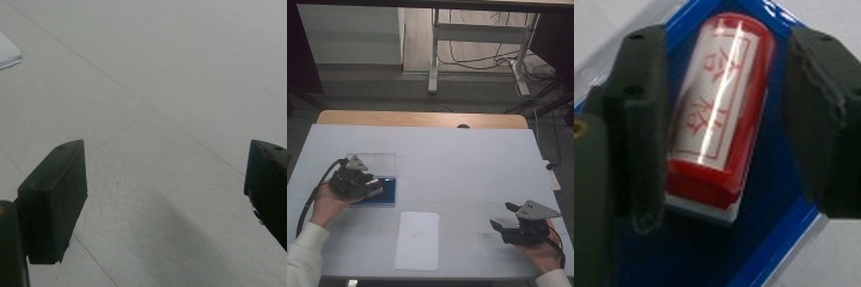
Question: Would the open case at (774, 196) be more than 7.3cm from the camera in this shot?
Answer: Yes.

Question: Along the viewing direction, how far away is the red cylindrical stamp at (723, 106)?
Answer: 10.0cm.

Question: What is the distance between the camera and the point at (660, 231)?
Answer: 14.0cm.

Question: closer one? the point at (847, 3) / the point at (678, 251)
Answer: The point at (678, 251).

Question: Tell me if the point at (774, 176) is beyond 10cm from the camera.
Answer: Yes.

